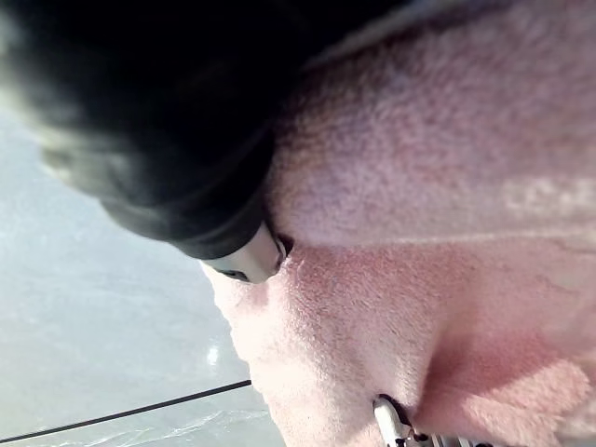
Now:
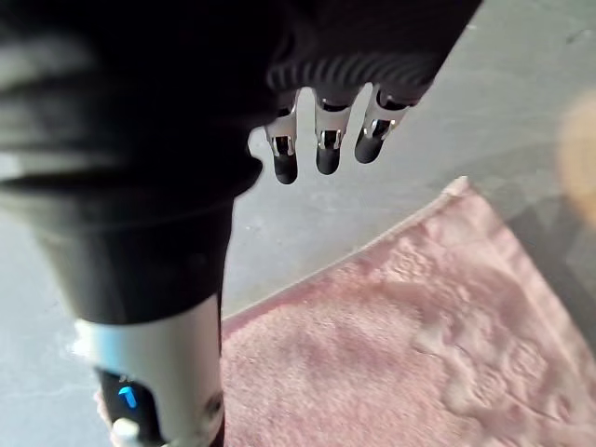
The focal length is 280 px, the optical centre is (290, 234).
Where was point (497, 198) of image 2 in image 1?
out of view
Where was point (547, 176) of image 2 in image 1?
out of view
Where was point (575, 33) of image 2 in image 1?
out of view
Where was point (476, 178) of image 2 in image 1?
out of view
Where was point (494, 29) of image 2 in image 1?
out of view
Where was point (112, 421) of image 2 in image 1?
on the gripper
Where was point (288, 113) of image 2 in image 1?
moved
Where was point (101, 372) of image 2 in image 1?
on the gripper
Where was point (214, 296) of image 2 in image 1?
on the gripper
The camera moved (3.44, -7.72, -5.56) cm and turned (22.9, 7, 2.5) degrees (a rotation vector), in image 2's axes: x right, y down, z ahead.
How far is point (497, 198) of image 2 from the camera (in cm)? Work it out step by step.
Match in image 1: out of view, so can't triangulate
Depth ≈ 28.5 cm
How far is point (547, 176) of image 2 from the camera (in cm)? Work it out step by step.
Match in image 1: out of view, so can't triangulate
Depth ≈ 28.5 cm
